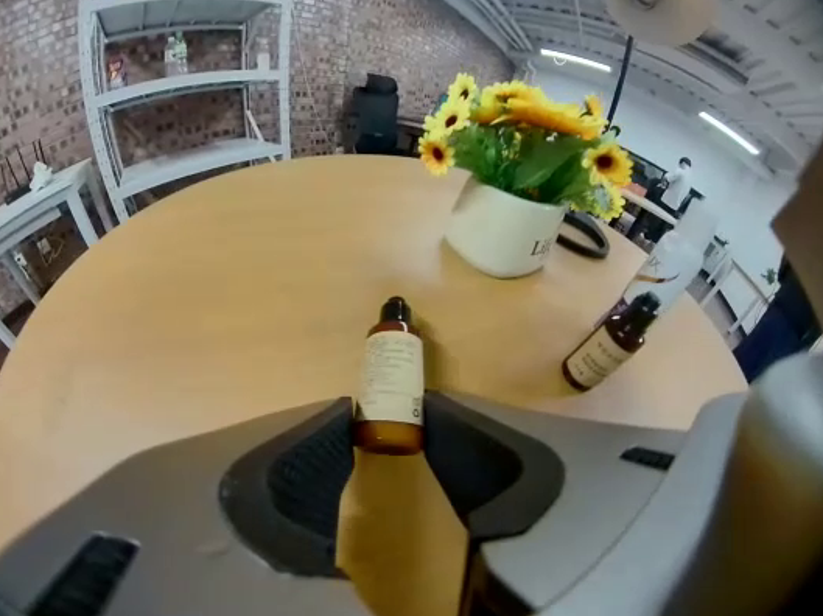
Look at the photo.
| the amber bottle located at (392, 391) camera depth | 97 millimeters |
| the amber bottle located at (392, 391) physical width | 27 millimeters |
